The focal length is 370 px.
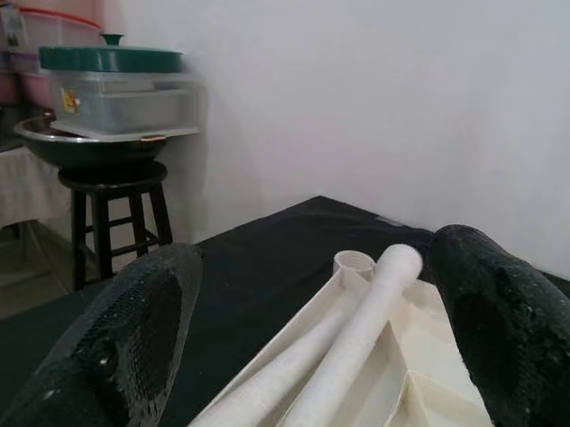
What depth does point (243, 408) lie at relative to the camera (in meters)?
0.288

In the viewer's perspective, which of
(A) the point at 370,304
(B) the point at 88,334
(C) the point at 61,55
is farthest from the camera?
(C) the point at 61,55

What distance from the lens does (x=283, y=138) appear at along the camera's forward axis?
82.7cm

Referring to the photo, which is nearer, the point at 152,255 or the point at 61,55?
the point at 152,255

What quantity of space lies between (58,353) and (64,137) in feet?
3.065

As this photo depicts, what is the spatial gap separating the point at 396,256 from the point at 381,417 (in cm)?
19.7

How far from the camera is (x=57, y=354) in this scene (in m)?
0.060

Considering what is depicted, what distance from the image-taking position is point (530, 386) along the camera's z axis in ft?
0.208

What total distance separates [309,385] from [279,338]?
0.199ft

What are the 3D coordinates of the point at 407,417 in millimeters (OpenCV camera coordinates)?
(104, 174, 312)

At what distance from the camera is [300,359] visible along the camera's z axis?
1.155ft

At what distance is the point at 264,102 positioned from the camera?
0.831m

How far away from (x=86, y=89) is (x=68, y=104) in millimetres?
105

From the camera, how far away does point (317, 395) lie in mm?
298

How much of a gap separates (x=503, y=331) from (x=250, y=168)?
862 millimetres

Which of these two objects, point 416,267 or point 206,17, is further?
point 206,17

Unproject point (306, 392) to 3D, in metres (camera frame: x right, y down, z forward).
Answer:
(0.018, 0.148, 0.305)

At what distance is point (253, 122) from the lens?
86.7cm

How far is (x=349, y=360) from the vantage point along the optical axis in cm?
33.0

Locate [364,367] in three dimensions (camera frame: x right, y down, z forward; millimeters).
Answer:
(77, 149, 355)

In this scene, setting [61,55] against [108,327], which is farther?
[61,55]

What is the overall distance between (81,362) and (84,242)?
45.29 inches

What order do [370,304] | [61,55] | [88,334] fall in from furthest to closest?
1. [61,55]
2. [370,304]
3. [88,334]
